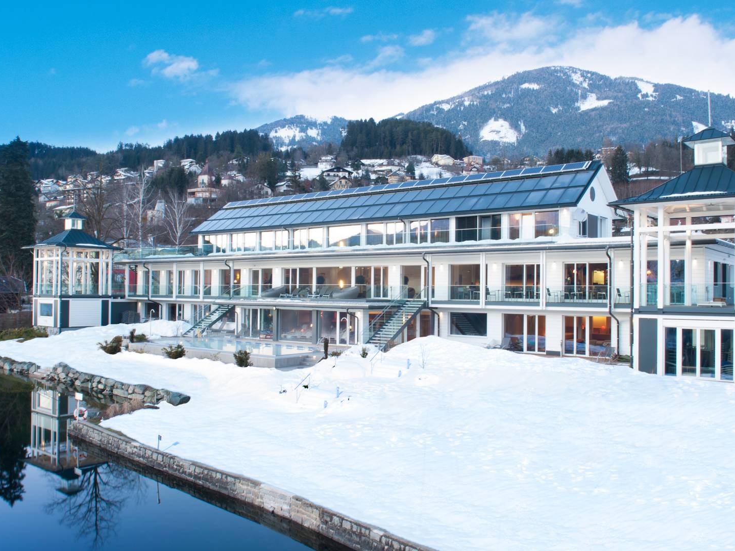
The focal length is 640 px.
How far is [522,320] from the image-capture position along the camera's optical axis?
27605 mm

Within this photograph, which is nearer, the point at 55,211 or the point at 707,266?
the point at 707,266

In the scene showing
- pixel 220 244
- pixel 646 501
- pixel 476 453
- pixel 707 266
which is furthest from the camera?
pixel 220 244

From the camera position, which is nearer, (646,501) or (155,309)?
(646,501)

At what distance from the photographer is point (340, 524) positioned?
10787 mm

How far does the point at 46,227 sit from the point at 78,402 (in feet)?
204

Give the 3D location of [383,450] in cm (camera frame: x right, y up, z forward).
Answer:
(35, -384, 1399)

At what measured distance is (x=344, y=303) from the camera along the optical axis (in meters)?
29.3

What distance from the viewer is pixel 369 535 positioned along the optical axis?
10281mm

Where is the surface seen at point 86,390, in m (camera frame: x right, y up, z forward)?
(-11.57, -4.71, 26.11)

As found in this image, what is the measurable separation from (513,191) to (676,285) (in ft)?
40.8

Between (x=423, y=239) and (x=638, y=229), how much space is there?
13711mm

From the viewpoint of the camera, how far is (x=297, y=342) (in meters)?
30.6

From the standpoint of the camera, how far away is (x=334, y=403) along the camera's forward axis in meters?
17.9

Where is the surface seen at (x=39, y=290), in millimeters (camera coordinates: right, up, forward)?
(-20986, -931, 40574)

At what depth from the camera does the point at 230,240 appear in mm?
41778

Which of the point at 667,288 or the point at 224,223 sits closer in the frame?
the point at 667,288

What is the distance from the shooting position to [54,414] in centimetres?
2250

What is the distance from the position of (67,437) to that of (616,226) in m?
53.4

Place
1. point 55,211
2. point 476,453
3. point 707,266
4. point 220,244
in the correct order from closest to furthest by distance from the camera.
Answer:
point 476,453 < point 707,266 < point 220,244 < point 55,211

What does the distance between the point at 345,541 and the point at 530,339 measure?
1800cm

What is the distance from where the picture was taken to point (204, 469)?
542 inches

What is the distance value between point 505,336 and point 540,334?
5.23 feet
